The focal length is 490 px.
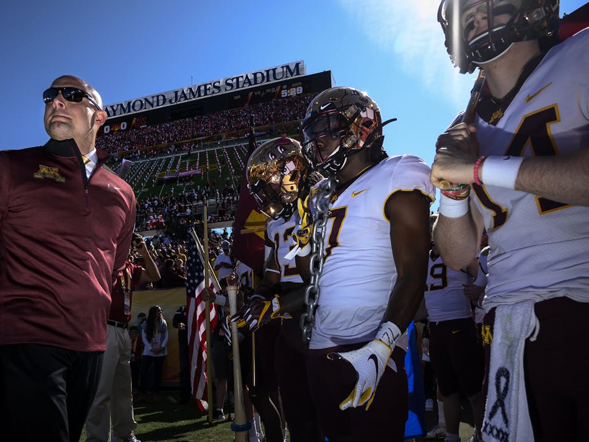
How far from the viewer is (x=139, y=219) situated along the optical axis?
147 ft

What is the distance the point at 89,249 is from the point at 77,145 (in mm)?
686

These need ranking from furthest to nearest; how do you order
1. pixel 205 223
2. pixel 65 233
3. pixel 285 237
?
1. pixel 205 223
2. pixel 285 237
3. pixel 65 233

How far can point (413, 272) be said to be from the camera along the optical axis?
2313 mm

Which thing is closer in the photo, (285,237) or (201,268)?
(285,237)

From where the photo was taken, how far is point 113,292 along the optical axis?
19.5ft

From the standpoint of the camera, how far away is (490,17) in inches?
76.7

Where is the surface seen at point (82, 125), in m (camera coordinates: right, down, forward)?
(-1.28, -0.57, 2.92)

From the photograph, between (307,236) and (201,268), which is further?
(201,268)

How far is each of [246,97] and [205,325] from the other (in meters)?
49.5

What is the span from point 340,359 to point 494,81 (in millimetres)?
1409

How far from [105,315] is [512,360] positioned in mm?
2018

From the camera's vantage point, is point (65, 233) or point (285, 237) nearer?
point (65, 233)

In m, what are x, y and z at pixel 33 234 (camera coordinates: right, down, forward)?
(-1.29, 0.07, 2.38)

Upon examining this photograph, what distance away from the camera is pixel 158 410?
367 inches

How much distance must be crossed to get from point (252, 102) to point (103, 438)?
5013 centimetres

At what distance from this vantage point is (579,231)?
1.63m

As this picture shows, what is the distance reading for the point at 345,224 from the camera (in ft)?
8.69

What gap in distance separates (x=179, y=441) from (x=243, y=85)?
55302 millimetres

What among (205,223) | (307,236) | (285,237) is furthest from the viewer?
(205,223)

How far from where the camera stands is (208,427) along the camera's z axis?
7638 millimetres

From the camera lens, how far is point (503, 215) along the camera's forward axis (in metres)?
1.87

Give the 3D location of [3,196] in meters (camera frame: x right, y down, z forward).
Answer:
(-1.43, -0.12, 2.37)
